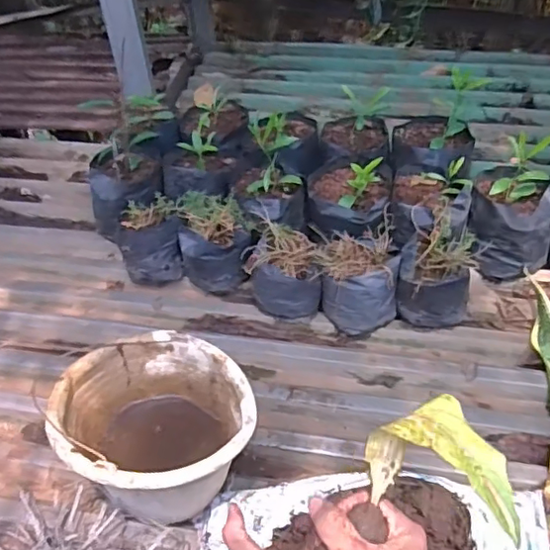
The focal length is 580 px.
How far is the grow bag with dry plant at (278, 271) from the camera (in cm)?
103.7
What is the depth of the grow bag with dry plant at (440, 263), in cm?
100.9
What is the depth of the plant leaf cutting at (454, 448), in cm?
41.4
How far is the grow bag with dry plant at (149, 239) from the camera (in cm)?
110.2
